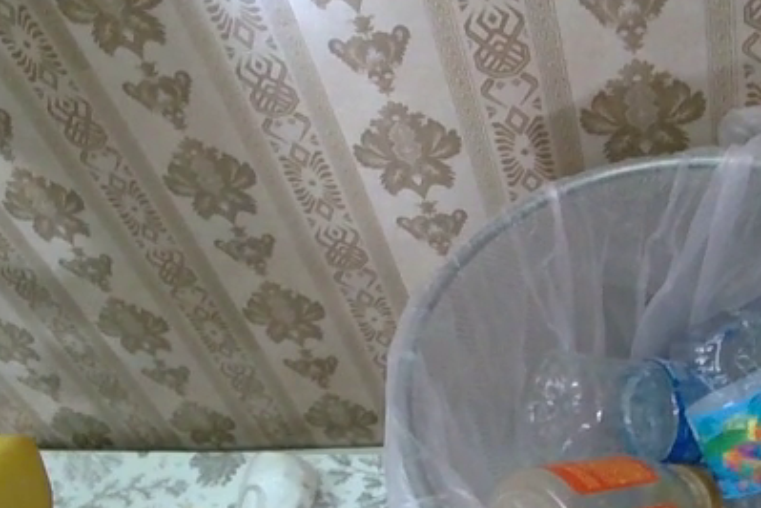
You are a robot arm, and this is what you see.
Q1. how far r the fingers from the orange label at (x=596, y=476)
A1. 0.281 meters, roughly.

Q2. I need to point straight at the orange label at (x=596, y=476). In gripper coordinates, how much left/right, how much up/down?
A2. It's 0.087 meters to the right and 0.195 meters down.

